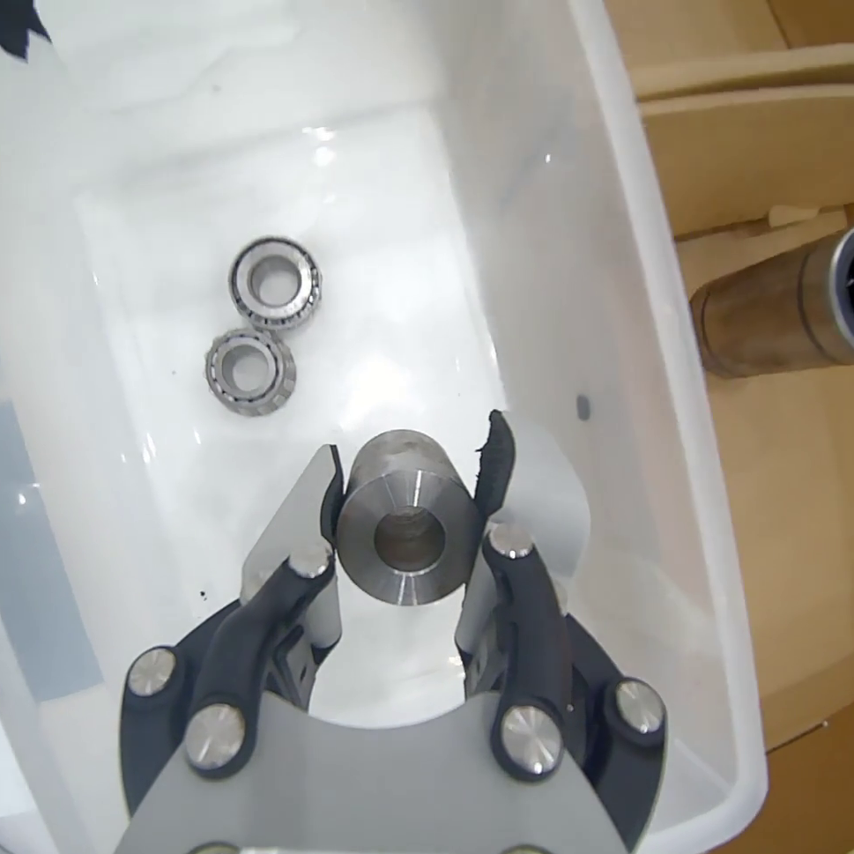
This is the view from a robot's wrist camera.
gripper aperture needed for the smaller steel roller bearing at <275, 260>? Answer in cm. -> 3.8
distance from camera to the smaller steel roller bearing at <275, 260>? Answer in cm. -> 17.6
